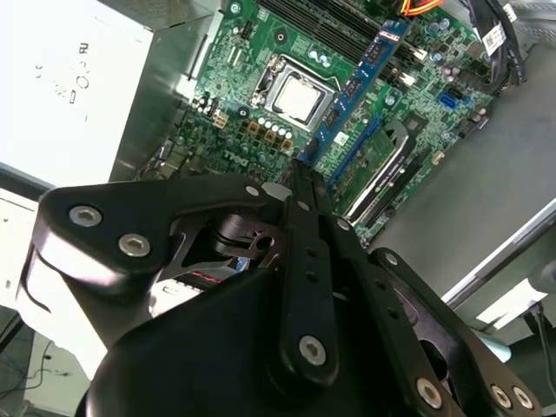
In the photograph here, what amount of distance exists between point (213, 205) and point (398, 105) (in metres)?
0.273

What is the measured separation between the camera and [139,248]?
0.237ft

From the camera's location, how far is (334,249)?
0.372ft

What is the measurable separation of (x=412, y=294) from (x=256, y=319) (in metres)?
0.059

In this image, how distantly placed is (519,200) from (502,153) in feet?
0.183

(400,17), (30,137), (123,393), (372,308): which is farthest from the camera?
(400,17)

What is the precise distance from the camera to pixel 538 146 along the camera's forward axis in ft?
0.813

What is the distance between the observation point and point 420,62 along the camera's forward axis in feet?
0.941

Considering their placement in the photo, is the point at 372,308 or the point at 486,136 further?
the point at 486,136

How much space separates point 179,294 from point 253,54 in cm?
21.1

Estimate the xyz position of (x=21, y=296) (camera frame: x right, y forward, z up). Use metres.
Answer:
(-0.063, 0.083, -0.022)

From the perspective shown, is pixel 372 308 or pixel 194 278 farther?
pixel 194 278

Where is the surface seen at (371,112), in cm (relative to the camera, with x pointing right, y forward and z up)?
(8.9, 32.4, 8.8)

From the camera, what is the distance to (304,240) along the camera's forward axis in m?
0.097

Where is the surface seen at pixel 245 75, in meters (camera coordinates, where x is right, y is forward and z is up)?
(-0.029, 0.311, 0.118)

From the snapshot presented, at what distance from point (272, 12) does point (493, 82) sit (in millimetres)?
181

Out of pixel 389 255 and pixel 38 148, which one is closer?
pixel 389 255

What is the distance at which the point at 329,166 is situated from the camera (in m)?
0.357

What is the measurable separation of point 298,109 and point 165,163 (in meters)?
0.137

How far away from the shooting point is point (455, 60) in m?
0.295

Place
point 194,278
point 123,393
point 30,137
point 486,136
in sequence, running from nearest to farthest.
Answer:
point 123,393 → point 30,137 → point 194,278 → point 486,136

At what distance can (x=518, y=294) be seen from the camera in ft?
1.525

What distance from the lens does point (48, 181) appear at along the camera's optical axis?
212 mm
